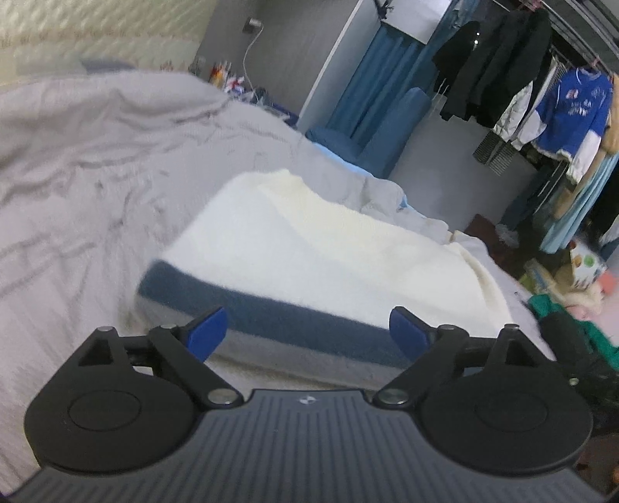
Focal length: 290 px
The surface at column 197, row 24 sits 84.0 cm from the camera.
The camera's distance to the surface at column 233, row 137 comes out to 64.1 cm.
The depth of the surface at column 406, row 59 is 176.9 cm.
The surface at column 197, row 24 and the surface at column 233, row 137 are 69.6 cm apart.
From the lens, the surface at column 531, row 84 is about 113.1 cm away.
